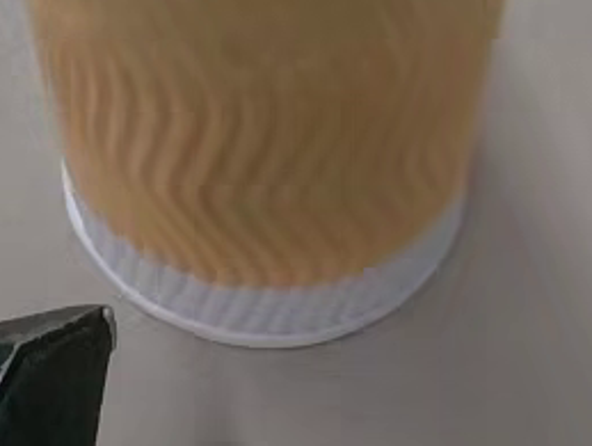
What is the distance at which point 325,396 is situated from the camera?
13.9cm

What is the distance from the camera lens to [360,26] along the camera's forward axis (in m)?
0.094

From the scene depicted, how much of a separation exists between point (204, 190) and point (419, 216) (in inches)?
1.40

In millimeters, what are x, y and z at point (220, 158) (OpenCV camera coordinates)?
(-9, -7, 108)

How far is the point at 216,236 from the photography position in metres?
0.122

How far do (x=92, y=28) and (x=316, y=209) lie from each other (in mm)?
35

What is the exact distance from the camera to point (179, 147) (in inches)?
4.27

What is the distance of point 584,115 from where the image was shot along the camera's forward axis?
0.165m

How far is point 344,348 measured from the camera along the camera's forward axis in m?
0.142

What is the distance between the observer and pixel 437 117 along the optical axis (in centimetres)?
11.4

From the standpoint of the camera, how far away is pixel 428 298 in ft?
0.480

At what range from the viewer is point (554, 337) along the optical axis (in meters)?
0.143

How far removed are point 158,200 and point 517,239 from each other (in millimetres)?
64

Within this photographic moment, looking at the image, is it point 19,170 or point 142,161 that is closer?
point 142,161

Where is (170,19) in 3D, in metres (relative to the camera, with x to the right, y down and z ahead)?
(-0.013, -0.021, 0.095)

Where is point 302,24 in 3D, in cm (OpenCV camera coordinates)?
(0.1, -2.0, 9.3)

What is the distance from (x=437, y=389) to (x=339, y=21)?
0.067m

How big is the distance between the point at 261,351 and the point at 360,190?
0.038 metres

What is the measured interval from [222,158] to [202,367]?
4.5cm
